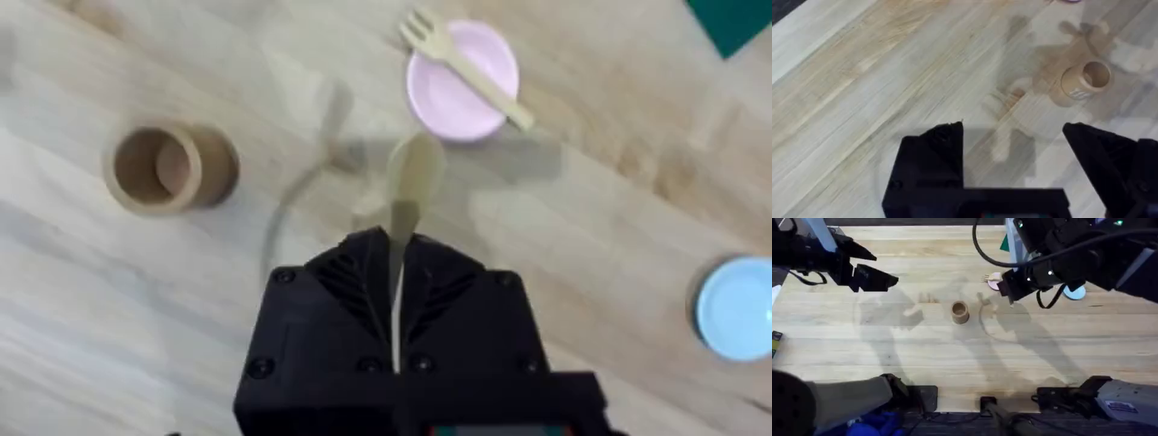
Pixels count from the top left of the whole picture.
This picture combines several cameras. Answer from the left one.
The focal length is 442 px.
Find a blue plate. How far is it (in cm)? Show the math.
Pixel: (733, 307)
Edge pixels: (730, 255), (730, 360)
Apparent span = 360 - 255 = 105 px
True span ≈ 8.1 cm
Depth = focal length · true span / apparent span = 442 · 8.1 / 105 = 34.1 cm
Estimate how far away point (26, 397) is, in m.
0.327
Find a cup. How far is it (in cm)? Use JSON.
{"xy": [169, 169], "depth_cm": 30.6}
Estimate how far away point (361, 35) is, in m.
0.314
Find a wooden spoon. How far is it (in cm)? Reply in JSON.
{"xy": [414, 172], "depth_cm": 19.7}
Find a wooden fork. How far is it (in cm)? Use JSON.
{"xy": [466, 67], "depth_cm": 30.7}
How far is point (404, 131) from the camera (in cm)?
32.3
